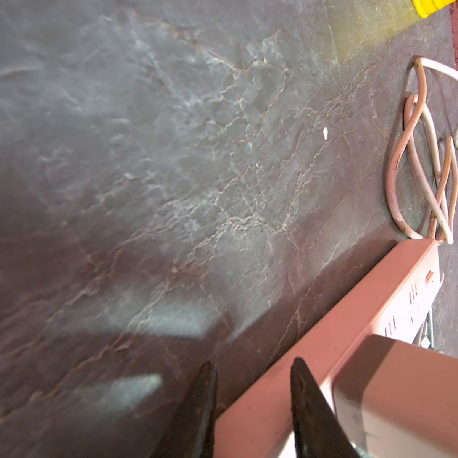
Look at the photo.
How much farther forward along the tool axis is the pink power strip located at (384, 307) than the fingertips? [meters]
approximately 0.047 m

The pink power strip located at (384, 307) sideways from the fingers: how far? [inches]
right by 2.9 in

